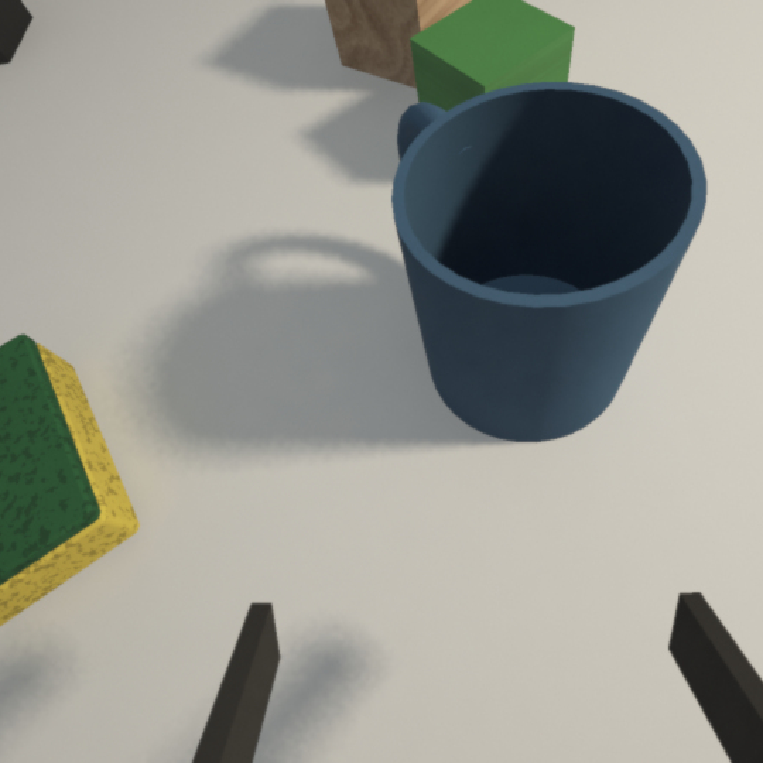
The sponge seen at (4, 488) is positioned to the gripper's left.
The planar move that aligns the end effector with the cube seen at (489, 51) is 0.8 inches to the right and 4.9 inches up.
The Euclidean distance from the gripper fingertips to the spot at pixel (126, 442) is 6.3 inches.
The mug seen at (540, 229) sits 5.2 inches from the gripper's fingertips.
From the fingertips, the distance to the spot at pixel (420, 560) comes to 2.7 inches.
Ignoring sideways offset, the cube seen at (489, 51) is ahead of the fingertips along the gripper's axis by 6.3 inches.
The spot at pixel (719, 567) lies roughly 3.8 inches from the fingertips.
